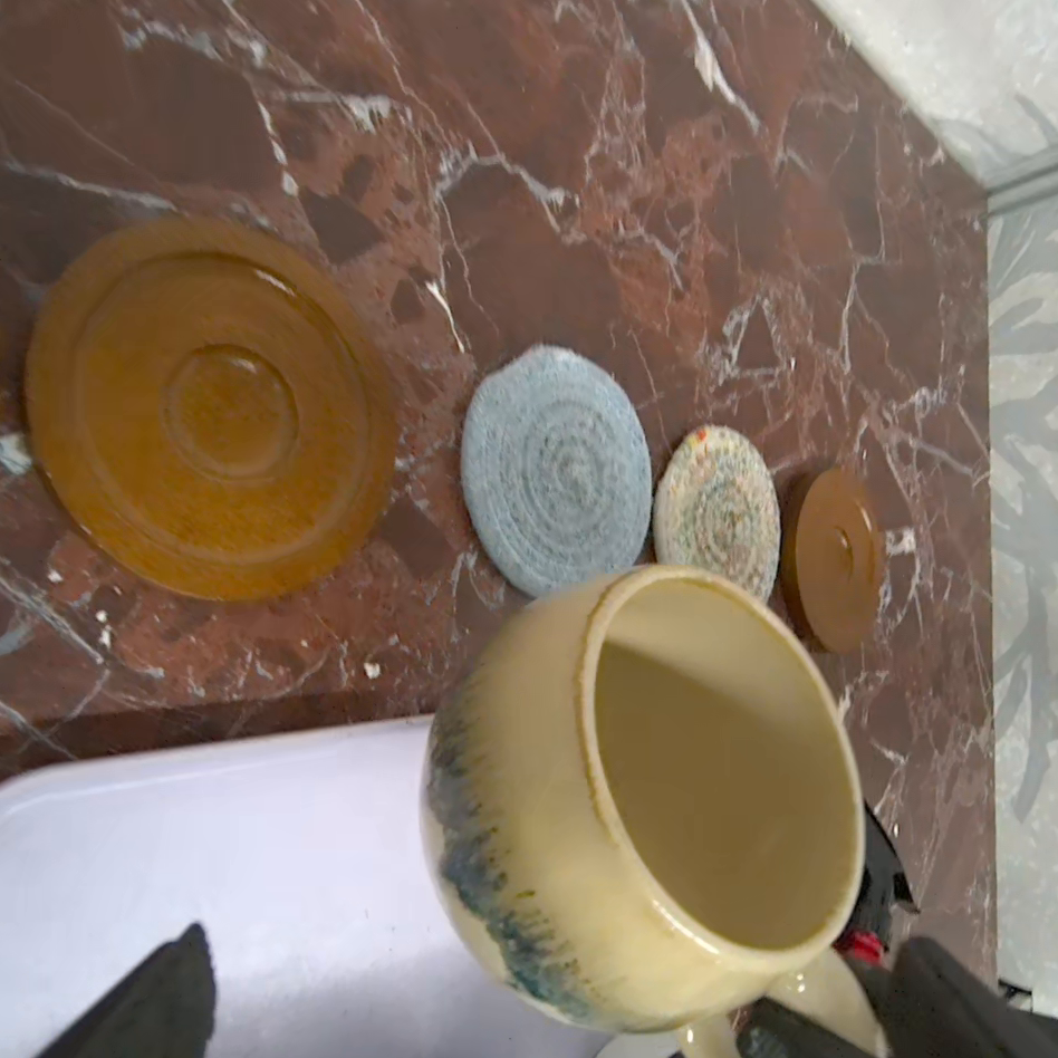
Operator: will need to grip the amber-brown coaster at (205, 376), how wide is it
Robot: 10.5 centimetres.
